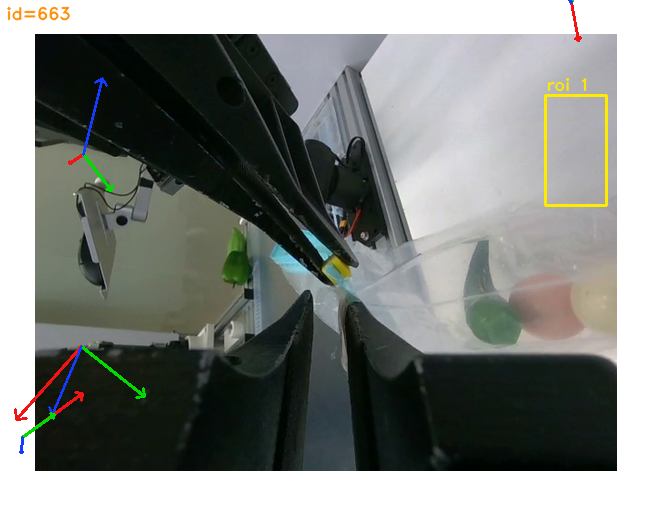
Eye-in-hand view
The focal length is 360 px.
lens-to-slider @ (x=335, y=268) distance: 16.1 cm
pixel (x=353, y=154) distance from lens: 61.0 cm
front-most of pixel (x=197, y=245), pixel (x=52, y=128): pixel (x=52, y=128)
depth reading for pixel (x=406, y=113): 54.2 cm
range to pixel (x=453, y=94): 46.4 cm
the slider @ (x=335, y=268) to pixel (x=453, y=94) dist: 40.6 cm
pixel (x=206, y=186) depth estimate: 13.5 cm
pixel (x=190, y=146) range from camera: 12.7 cm
